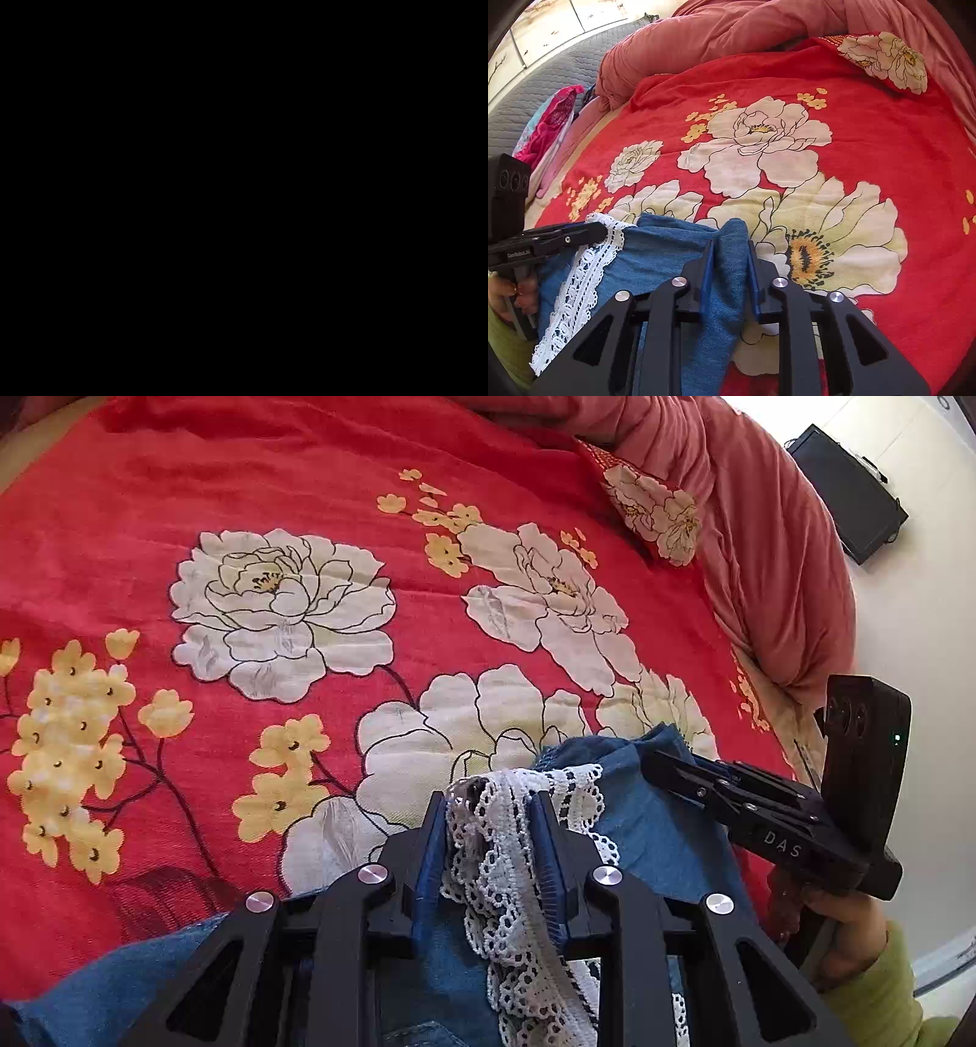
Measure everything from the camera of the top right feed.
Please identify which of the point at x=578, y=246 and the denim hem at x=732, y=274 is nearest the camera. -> the denim hem at x=732, y=274
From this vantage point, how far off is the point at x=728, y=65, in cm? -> 30.6 cm
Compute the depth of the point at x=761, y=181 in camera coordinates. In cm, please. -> 15.6 cm
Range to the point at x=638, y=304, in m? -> 0.064 m
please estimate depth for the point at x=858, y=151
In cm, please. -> 14.3 cm
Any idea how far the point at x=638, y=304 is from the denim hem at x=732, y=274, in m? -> 0.049 m
